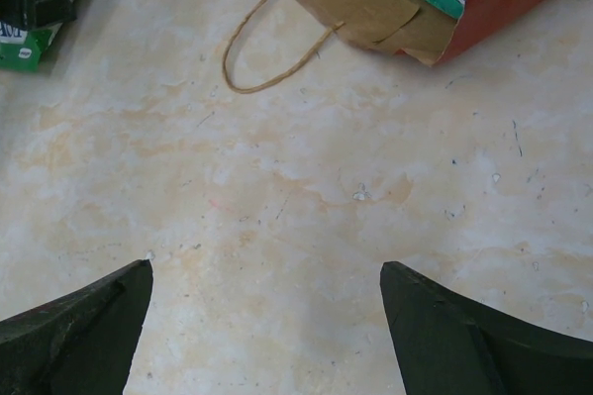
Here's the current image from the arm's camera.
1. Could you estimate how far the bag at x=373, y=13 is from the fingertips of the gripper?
8.9 inches.
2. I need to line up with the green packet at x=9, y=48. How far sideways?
Left 11.0 inches.
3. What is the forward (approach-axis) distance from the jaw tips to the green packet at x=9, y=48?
12.5 inches.
